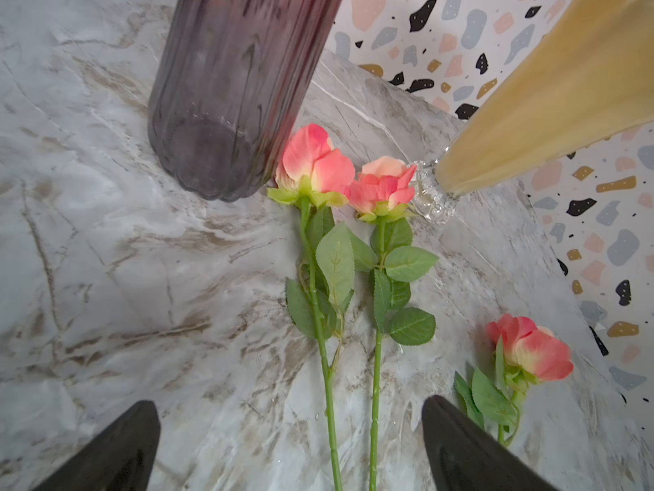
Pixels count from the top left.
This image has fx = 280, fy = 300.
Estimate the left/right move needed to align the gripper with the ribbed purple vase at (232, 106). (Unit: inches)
left: 1.3 inches

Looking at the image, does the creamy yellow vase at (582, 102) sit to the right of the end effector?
yes

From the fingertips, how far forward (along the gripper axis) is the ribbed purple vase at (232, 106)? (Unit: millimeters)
115 millimeters

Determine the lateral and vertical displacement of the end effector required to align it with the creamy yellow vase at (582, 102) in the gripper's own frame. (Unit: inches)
right: 9.4 inches / up: 3.6 inches

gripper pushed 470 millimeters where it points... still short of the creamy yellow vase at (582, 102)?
no

